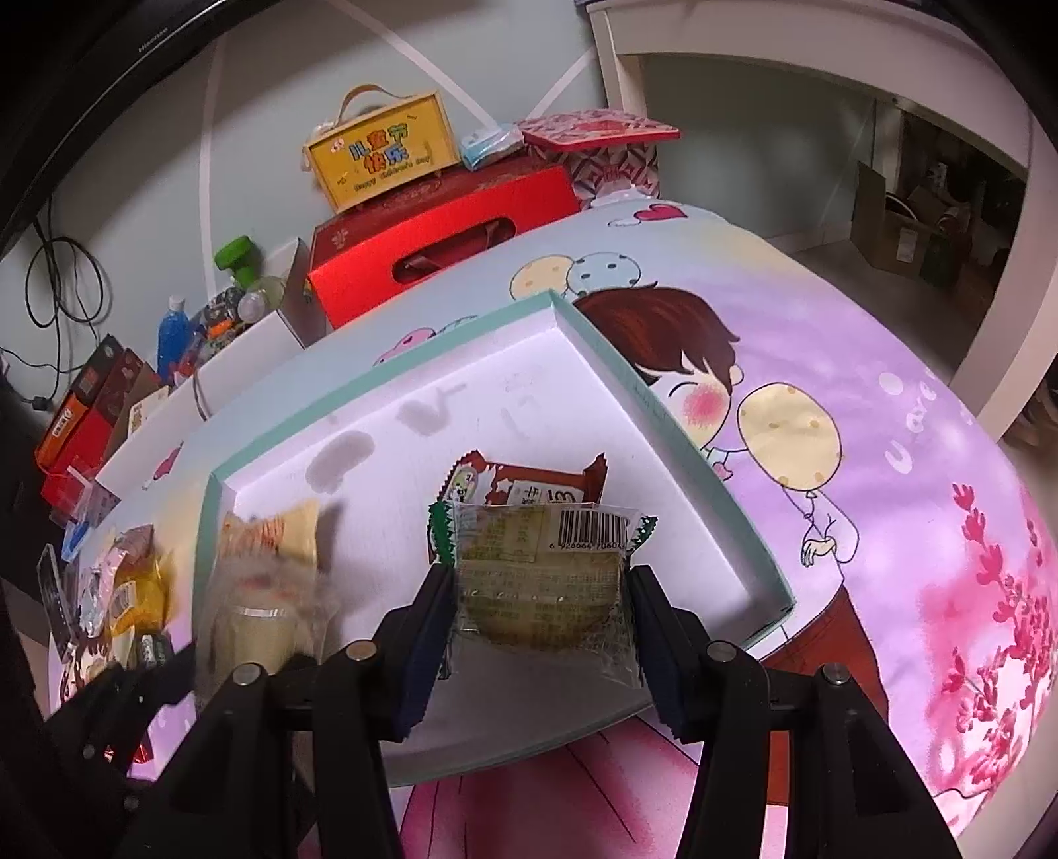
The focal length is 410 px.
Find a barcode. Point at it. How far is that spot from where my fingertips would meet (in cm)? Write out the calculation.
Where the fingertips would meet: at (539, 578), depth ≈ 12.9 cm
Barcode: at (582, 529), depth ≈ 12.4 cm
Forward = object depth − fingertip depth = 12.4 − 12.9 = -0.5 cm
Right of the fingertips ≈ 1.3 cm
Down from the fingertips ≈ -1.7 cm
Distance = √(forward² + right² + down²) = √((-0.5)² + 1.3² + (-1.7)²) = 2.2 cm
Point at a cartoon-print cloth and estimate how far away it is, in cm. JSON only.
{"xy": [769, 356], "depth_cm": 20.6}
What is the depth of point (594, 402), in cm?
22.3
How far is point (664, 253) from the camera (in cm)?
28.1
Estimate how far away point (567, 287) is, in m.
0.281
